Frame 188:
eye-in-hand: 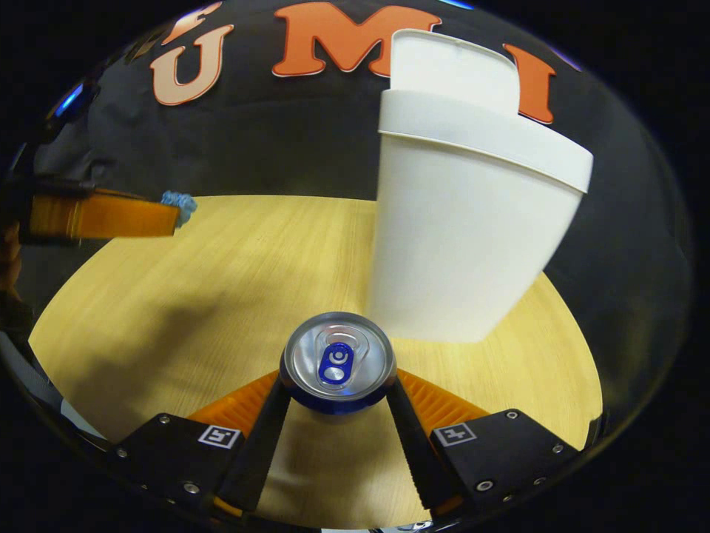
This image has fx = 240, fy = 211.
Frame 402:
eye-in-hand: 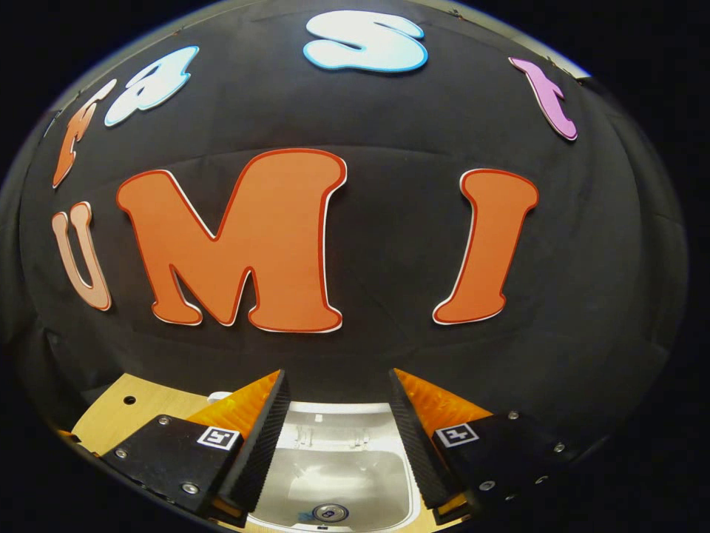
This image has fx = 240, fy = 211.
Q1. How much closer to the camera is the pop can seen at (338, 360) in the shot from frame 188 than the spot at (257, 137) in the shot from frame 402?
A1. 11.8 cm

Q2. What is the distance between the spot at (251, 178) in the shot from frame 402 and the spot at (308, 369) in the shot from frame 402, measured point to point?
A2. 36.8 cm

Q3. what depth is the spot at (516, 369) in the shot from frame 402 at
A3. 44.8 cm

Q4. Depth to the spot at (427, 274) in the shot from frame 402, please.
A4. 32.0 cm

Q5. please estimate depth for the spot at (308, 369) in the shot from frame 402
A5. 39.0 cm

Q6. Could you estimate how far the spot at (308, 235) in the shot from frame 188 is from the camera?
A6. 40.7 cm

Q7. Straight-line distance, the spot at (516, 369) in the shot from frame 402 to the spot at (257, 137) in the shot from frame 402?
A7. 74.8 cm

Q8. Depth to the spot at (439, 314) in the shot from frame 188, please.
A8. 21.8 cm

